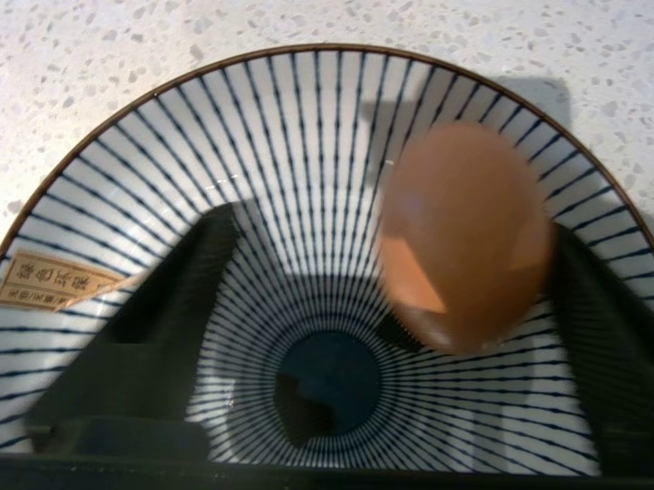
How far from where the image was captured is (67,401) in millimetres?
66

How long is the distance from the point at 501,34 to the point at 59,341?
16.5 cm

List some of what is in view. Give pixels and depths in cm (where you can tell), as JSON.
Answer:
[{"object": "pinkish-brown egg", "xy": [464, 238]}, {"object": "blue-striped bowl", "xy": [111, 204], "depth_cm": 11.8}]

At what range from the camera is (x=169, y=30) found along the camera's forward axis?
13.9 cm

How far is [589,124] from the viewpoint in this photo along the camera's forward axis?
142mm

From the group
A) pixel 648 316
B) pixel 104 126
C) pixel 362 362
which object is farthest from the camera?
pixel 362 362

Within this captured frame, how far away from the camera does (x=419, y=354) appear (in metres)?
0.130

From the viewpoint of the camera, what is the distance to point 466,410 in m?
0.129

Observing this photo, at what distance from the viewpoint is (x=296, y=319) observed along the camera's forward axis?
13.1 centimetres

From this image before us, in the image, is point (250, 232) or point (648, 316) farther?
point (250, 232)

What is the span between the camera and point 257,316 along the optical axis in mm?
131

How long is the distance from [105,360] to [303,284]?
0.066 metres

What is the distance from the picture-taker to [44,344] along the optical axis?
120mm

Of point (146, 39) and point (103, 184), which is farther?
point (146, 39)

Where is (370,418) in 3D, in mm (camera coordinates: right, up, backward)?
(13, -51, -128)

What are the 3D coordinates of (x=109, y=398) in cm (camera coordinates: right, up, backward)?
(-3.3, -2.4, -6.8)

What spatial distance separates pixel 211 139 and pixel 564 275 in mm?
97

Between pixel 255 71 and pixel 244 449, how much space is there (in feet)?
0.342
